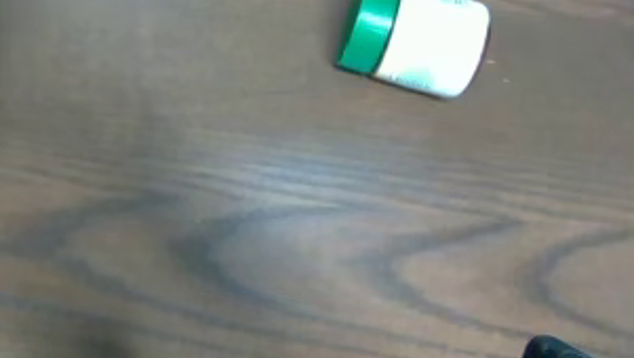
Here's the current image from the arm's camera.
**Estimate the camera's range to the surface at column 451, row 209. Give it in cm.**
46.6 cm

**depth of the surface at column 295, row 144
Give it in cm.**
45.8 cm

**Who is nearer to the camera, the surface at column 350, row 148 or the surface at column 620, row 97?**
the surface at column 350, row 148

**Can you tell how far the surface at column 43, row 123 is from the camera (cm)?**
41.6 cm

